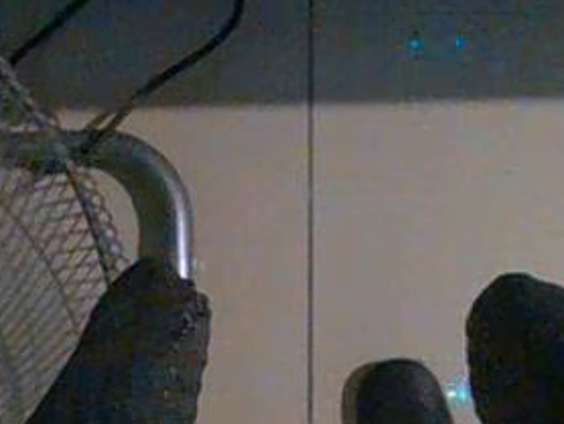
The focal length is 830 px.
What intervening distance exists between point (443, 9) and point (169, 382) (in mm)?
607

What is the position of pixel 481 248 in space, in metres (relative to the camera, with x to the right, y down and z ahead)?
(0.148, 0.028, 0.623)

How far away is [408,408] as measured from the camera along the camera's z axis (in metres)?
0.59

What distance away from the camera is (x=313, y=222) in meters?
0.64

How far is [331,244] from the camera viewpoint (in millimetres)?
632

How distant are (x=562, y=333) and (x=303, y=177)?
557 mm

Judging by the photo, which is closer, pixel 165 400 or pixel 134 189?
pixel 165 400

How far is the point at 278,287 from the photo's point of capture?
2.073 ft

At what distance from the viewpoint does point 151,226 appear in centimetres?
63.2

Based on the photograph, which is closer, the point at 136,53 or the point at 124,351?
the point at 124,351

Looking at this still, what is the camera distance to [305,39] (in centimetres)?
65.1

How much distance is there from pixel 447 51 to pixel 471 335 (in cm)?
56.2

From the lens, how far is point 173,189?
62.5cm

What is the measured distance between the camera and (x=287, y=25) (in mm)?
653

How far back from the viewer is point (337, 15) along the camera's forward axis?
0.65m

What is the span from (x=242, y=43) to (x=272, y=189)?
0.12 meters

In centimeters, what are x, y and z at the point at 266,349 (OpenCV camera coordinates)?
(-1.2, 10.5, 62.7)

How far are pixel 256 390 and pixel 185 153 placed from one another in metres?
0.19

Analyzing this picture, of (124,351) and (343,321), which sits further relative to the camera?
(343,321)

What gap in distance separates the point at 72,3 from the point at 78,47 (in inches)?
1.43

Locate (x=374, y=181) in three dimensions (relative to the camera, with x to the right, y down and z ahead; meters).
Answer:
(0.069, -0.022, 0.635)
